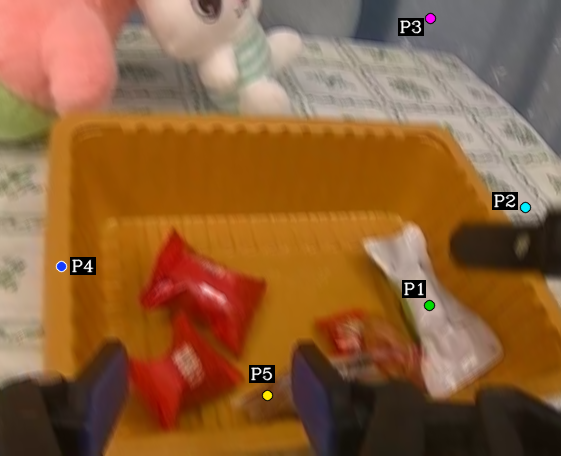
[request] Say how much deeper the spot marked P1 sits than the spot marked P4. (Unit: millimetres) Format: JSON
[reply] {"answer_mm": 94}
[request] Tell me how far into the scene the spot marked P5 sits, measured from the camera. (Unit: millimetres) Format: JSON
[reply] {"answer_mm": 282}
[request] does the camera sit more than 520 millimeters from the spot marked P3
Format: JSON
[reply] {"answer": true}
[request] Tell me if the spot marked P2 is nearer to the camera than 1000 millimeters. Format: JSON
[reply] {"answer": true}
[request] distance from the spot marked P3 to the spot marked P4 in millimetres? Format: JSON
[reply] {"answer_mm": 666}
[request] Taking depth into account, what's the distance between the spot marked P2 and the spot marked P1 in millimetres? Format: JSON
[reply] {"answer_mm": 210}
